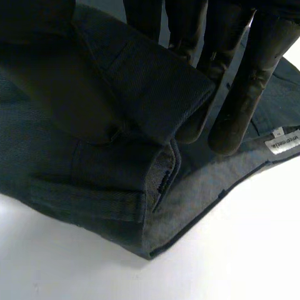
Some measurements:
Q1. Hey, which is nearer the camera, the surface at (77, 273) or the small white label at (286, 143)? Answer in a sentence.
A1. Checking the surface at (77, 273) against the small white label at (286, 143), the one with less depth is the surface at (77, 273).

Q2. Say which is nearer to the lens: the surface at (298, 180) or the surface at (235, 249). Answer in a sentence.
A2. Depth-wise, of the surface at (298, 180) and the surface at (235, 249), the nearer is the surface at (235, 249).

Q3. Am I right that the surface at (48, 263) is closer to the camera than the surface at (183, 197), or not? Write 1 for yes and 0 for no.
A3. 1

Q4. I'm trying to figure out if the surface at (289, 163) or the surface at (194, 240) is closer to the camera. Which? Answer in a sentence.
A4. Between the surface at (289, 163) and the surface at (194, 240), the one closer to the camera is the surface at (194, 240).

